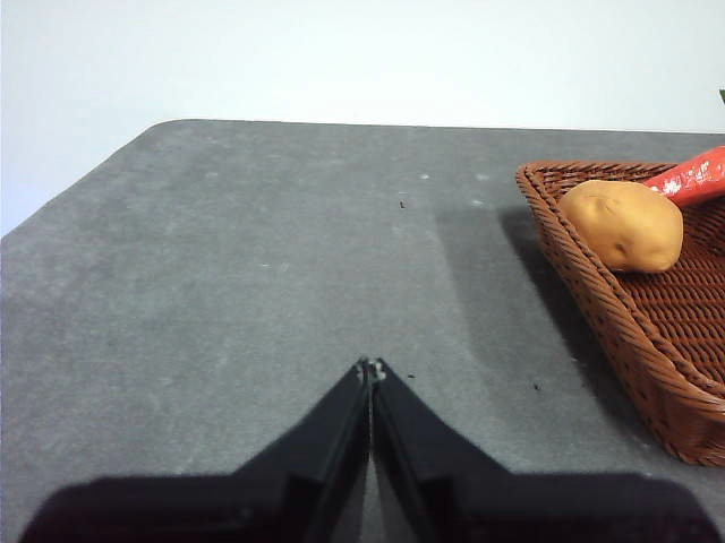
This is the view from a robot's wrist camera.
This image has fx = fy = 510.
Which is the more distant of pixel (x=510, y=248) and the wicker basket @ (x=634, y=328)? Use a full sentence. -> When pixel (x=510, y=248) and the wicker basket @ (x=634, y=328) are compared by camera distance, the farther is pixel (x=510, y=248).
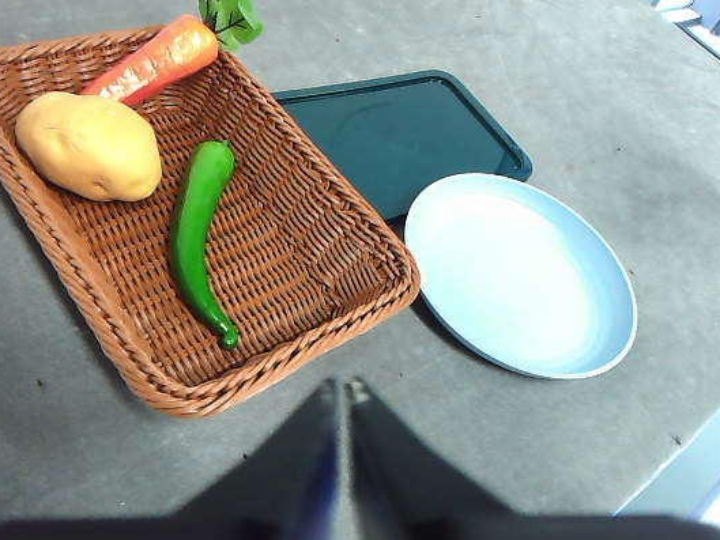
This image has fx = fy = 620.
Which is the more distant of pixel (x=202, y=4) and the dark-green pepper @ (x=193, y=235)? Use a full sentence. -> When pixel (x=202, y=4) and the dark-green pepper @ (x=193, y=235) are compared by camera distance, the farther is pixel (x=202, y=4).
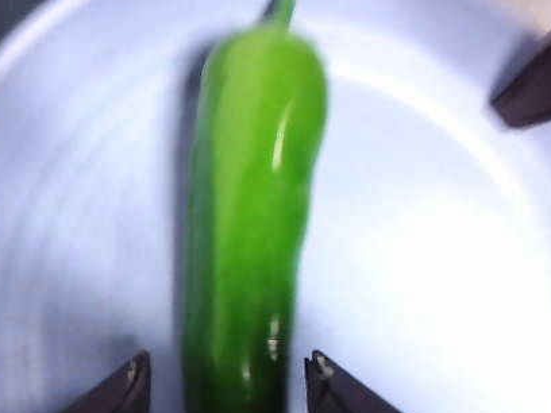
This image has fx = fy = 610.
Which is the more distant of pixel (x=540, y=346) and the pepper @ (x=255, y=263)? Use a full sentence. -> When pixel (x=540, y=346) and the pepper @ (x=255, y=263) are compared by camera distance, the farther is pixel (x=540, y=346).
